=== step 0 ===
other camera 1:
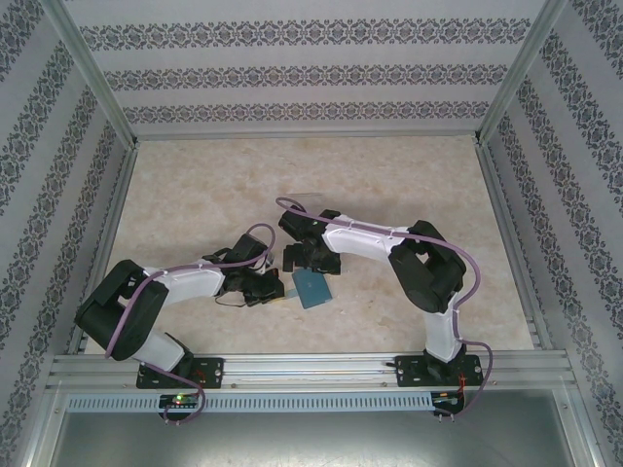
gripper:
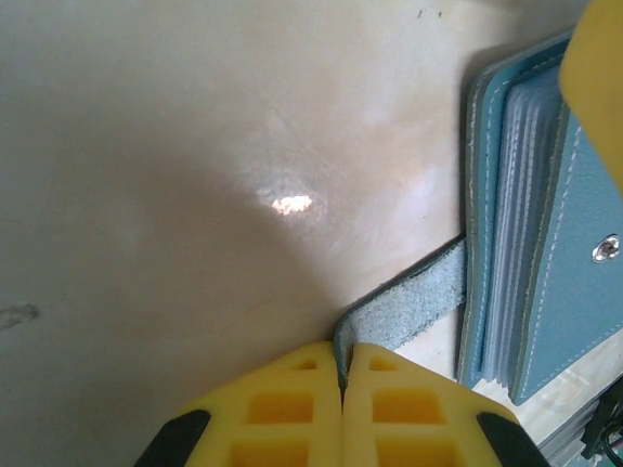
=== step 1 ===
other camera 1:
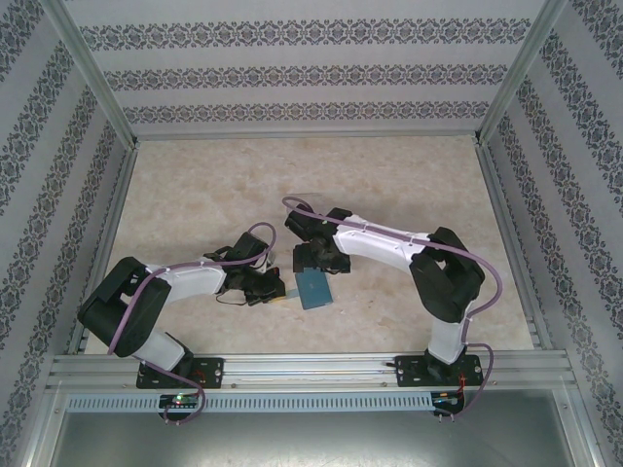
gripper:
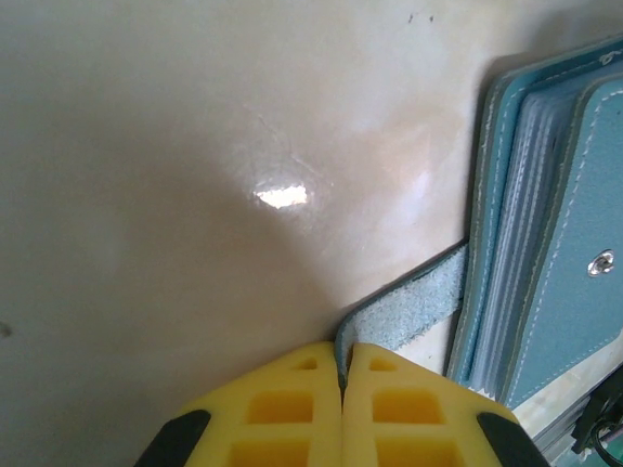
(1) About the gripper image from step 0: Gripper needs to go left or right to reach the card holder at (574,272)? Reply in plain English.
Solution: Compared with the jaws, the card holder at (574,272) is off to the right.
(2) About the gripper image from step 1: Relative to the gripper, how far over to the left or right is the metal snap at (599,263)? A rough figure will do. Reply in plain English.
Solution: The side-to-side move that centers the gripper on the metal snap at (599,263) is 7 centimeters right.
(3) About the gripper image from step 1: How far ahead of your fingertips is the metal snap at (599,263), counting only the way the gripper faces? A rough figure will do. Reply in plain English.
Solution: The gripper's remaining advance to be level with the metal snap at (599,263) is 3 centimeters.
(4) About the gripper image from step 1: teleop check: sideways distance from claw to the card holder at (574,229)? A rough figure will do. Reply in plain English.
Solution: The lateral shift required before the jaws line up with the card holder at (574,229) is 5 centimeters right.
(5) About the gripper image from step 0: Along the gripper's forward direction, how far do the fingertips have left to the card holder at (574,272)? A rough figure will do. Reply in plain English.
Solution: Only counting the approach direction, the card holder at (574,272) is forward of the fingertip plane by 2 centimeters.
